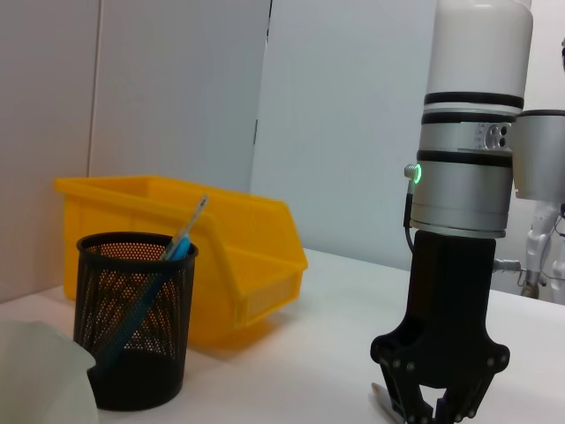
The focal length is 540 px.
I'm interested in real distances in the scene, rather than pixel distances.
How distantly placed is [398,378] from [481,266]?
85 mm

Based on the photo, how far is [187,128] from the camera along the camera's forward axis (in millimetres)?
753

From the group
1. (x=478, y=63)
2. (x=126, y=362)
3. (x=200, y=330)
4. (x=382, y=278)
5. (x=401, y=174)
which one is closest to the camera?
(x=478, y=63)

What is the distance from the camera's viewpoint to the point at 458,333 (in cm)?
32.4

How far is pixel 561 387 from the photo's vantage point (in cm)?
48.8

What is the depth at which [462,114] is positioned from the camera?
12.09 inches

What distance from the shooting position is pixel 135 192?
23.97 inches

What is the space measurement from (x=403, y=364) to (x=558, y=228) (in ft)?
5.441

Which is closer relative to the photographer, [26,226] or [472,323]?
[472,323]

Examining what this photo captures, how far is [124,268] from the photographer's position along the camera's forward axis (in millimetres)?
345

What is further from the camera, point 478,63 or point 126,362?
point 126,362

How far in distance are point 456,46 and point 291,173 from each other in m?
0.643

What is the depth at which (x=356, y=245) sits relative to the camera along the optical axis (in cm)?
92.0

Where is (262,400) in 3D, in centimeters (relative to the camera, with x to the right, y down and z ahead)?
(-1.0, 13.8, 39.9)

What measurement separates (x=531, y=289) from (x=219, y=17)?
1.937 metres

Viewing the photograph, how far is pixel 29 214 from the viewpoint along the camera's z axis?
1.729 ft

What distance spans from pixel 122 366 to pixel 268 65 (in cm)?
68.2

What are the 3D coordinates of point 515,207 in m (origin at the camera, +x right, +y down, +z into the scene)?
(1.049, -0.031, 2.385)

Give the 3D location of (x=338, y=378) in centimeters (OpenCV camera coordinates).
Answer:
(5.2, 13.7, 44.9)

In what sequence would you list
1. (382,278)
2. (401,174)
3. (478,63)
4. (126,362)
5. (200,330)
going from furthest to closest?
(401,174) → (382,278) → (200,330) → (126,362) → (478,63)

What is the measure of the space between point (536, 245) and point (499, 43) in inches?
82.48

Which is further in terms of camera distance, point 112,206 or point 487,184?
point 112,206

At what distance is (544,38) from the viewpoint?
224.9cm
